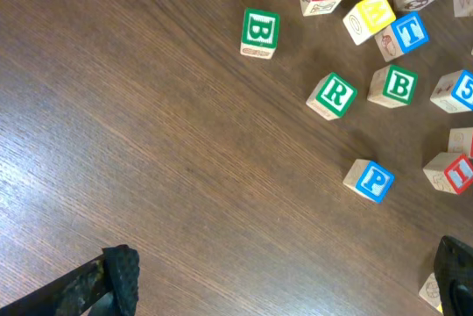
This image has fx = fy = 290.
Should a rope on the yellow block at pixel (377, 12) be pulled rightwards to centre it in the frame? Format: JSON Answer: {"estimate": "no"}
If a vertical line is drawn on the image halfway between the wooden block at pixel (261, 25) and the yellow block at pixel (377, 12), is the yellow block at pixel (377, 12) to its left or right? Format: JSON Answer: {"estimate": "right"}
